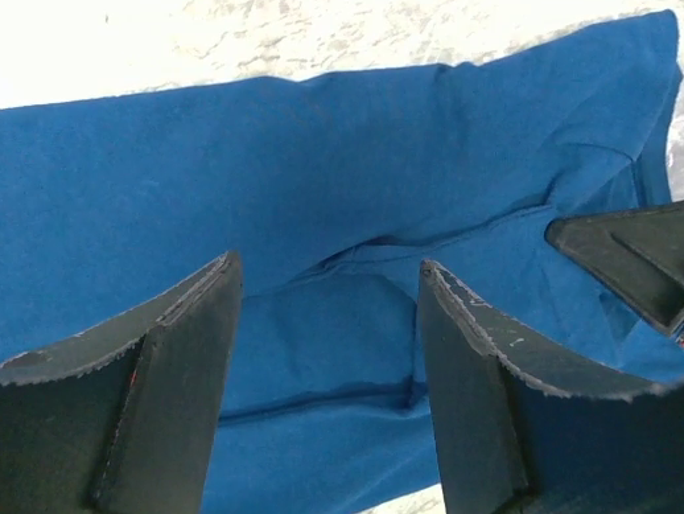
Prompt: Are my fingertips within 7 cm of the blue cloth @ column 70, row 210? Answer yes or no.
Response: No.

